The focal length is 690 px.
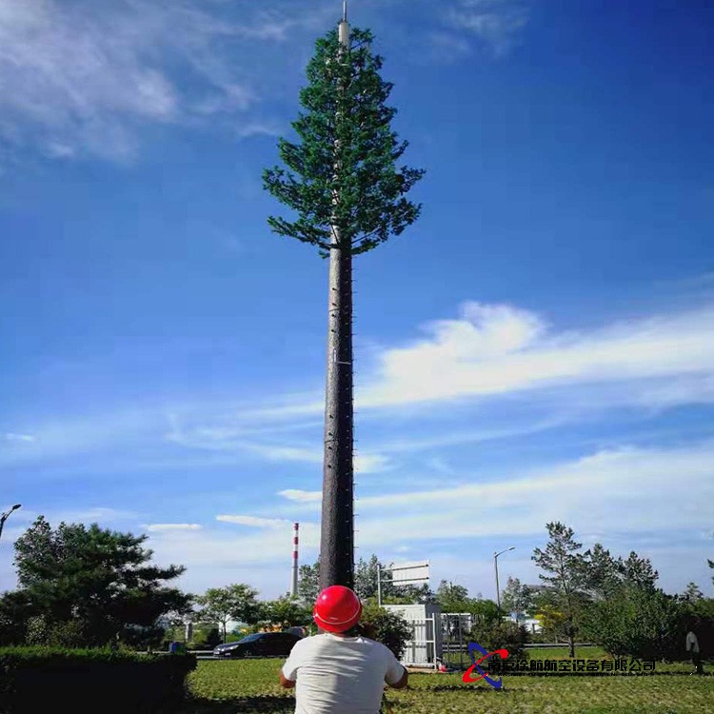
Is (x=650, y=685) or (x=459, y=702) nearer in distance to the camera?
(x=459, y=702)

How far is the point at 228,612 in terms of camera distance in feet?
197

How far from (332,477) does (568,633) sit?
46.3 m

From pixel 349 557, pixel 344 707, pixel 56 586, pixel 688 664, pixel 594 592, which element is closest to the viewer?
pixel 344 707

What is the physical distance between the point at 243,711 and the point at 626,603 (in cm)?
1829

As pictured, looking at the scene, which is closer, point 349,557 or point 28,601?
point 349,557

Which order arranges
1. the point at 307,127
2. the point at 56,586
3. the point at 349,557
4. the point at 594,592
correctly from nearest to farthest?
the point at 349,557 → the point at 307,127 → the point at 56,586 → the point at 594,592

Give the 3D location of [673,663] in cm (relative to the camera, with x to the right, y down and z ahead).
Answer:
(1330, 1286, 2878)

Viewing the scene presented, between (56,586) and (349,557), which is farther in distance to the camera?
(56,586)

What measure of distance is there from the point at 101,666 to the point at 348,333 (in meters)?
8.13

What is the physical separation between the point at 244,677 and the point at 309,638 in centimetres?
2068

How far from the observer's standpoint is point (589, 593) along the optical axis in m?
71.8

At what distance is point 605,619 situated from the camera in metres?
27.0

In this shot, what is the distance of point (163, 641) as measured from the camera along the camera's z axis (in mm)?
23422

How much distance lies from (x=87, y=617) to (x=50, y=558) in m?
3.35

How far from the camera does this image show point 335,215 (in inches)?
630

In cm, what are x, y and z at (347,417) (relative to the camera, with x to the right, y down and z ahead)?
(-21, 126, 1423)

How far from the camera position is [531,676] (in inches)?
895

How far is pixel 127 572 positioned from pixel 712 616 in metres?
24.1

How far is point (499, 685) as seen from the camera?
18.6 m

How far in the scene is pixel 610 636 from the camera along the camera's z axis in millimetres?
26500

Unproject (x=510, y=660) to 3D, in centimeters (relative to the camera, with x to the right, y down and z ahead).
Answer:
(549, 1082, 2445)

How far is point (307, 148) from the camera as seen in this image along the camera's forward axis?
16.3 meters
